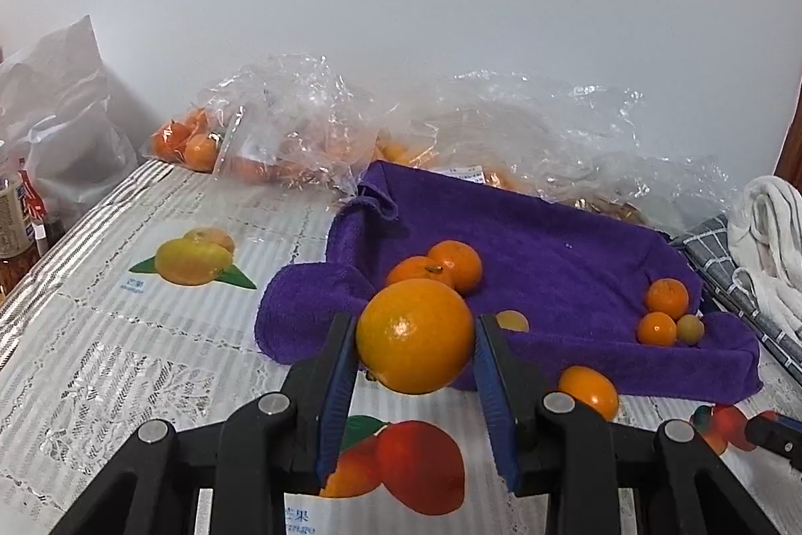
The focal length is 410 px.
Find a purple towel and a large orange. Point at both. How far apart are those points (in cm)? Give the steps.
Purple towel: at (555, 266), depth ~ 35.4 cm
Large orange: at (415, 336), depth ~ 10.6 cm
Gap in the image plane ~ 12.7 cm
Depth gap = 35.4 - 10.6 = 24.8 cm
Distance = sqrt(gap in the image plane**2 + depth gap**2) = sqrt(12.7**2 + 24.8**2) = 27.9 cm
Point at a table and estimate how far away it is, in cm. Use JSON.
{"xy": [88, 346], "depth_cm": 16.0}
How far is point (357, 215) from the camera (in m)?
0.28
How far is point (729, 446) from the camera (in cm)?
19.2
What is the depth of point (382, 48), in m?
0.45
